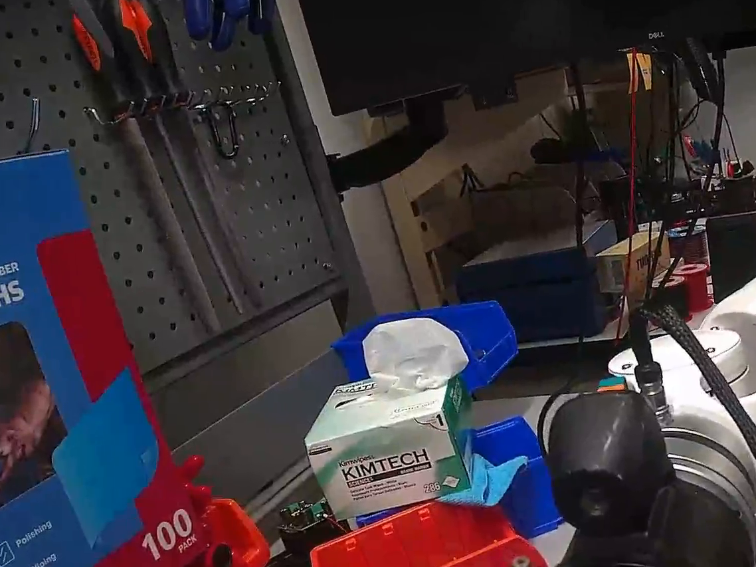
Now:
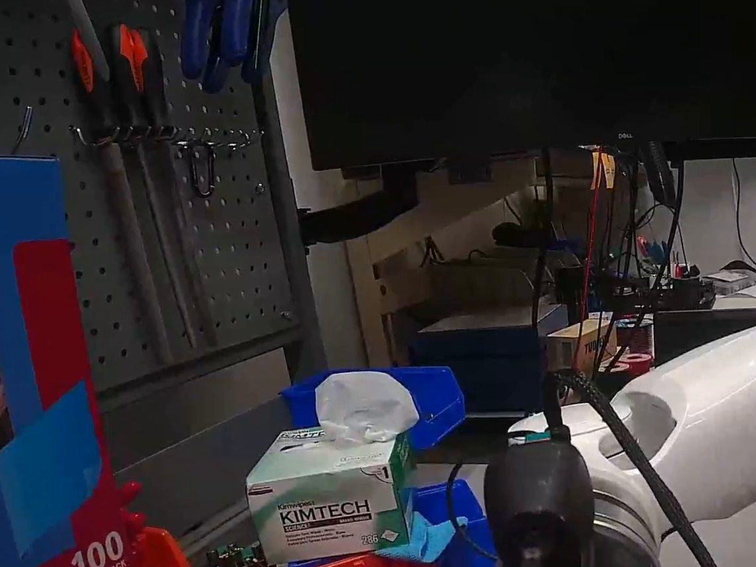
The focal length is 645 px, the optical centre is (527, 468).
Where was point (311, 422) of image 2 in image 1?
[363, 374]
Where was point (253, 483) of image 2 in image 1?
[312, 443]
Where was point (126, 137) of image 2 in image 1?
[142, 110]
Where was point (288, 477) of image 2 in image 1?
[345, 434]
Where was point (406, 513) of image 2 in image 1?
[465, 458]
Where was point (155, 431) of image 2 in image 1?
[215, 398]
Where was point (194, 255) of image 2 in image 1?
[228, 219]
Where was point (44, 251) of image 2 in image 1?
[68, 245]
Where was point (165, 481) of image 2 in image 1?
[229, 448]
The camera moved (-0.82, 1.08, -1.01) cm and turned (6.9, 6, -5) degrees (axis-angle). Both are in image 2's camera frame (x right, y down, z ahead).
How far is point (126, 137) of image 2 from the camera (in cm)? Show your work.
Same point in image 1: (142, 110)
Lens distortion: too large to triangulate
Depth by eye ~ 52.4 cm
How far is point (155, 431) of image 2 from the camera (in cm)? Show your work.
Same point in image 1: (215, 398)
Lens distortion: too large to triangulate
Depth by eye ~ 62.1 cm
